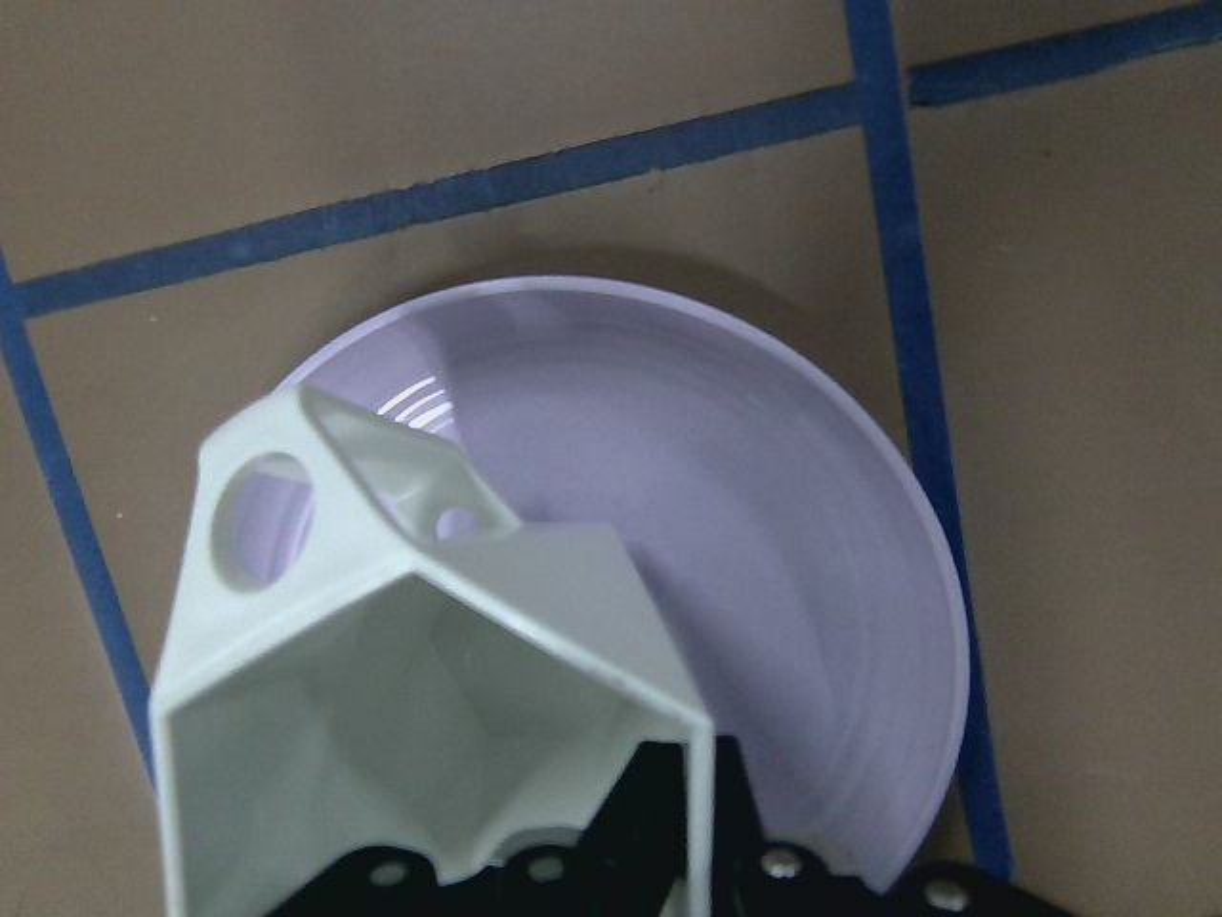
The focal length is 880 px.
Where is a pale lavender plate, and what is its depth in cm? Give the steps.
Pixel: (625, 405)
Endpoints: (458, 289), (956, 750)
Size in the image = √((956 − 458)² + (750 − 289)²) = 679 px
Real size ≈ 16.2 cm
Distance = focal length × real size / size in the image = 880 × 16.2 / 679 = 21.0 cm
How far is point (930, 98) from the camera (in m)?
0.207
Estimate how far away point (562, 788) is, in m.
0.203
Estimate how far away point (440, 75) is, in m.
0.218
